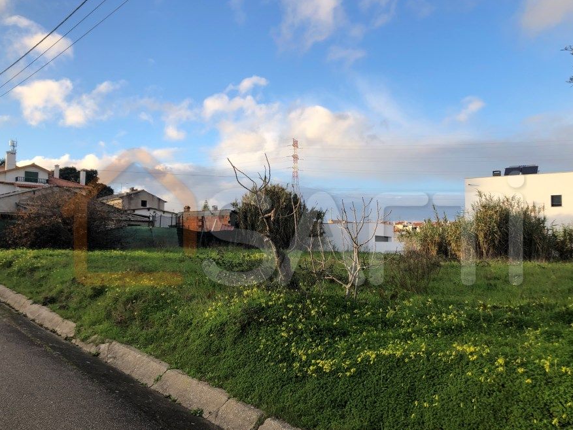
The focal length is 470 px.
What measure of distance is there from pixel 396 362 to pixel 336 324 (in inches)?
49.5

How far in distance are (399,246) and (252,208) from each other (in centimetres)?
732

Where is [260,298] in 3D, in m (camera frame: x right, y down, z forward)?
(-0.35, 1.12, 6.36)

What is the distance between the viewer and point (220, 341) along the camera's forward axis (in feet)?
18.4

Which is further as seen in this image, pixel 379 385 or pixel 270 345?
pixel 270 345

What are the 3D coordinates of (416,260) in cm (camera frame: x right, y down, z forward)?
(247, 86, 898)

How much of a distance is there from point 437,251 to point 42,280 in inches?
464

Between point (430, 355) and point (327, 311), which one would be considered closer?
point (430, 355)

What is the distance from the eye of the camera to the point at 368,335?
5007mm

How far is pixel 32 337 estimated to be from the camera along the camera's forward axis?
24.4 feet

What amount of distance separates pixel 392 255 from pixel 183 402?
717 cm

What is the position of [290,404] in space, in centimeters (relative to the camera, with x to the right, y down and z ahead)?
(4, 169, 421)

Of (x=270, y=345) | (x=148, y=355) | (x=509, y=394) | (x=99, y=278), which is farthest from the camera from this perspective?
(x=99, y=278)

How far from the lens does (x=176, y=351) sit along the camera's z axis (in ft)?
19.6

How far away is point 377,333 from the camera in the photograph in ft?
16.6

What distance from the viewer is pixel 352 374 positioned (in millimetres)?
4271

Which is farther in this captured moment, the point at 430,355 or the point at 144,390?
the point at 144,390

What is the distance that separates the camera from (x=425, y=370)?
13.1 feet

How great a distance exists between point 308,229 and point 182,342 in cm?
1270

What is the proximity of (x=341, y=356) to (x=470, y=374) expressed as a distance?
128 cm

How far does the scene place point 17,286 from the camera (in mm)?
11829

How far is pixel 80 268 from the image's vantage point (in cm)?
1226

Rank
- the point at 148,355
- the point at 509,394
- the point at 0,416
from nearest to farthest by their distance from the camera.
the point at 509,394, the point at 0,416, the point at 148,355
